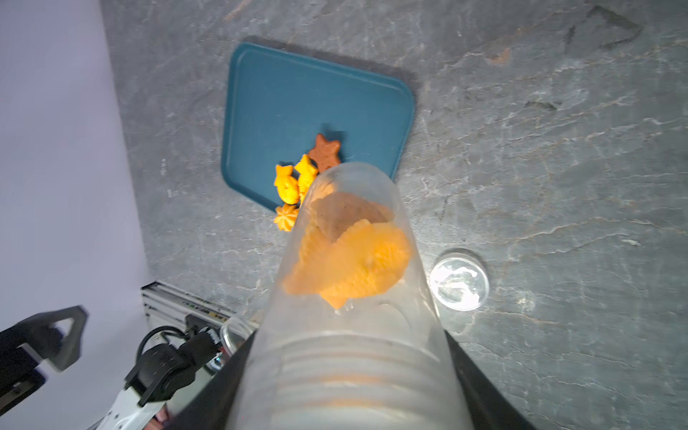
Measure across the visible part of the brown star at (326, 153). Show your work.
Physical size ≈ 4.3 cm
Edge pixels: (318, 169), (333, 140)
Size in the image = √((333 − 318)² + (169 − 140)²) = 33 px
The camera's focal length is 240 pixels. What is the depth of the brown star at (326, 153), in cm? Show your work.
Distance = focal length × physical size / size in the image = 240 × 4.3 / 33 = 31.3 cm
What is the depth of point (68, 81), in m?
0.519
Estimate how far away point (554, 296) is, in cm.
25.9
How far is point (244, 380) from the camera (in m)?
0.070
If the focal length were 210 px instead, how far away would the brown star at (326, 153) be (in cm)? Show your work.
Distance = focal length × physical size / size in the image = 210 × 4.3 / 33 = 27.4 cm
